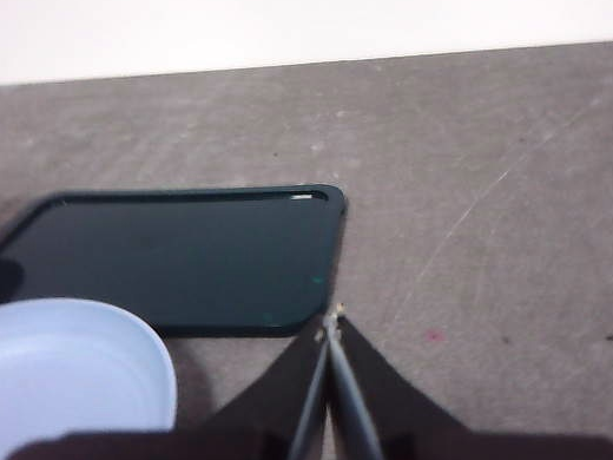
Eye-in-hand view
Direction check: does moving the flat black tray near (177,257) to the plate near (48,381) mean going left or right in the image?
left
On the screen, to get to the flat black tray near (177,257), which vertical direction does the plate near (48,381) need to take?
up
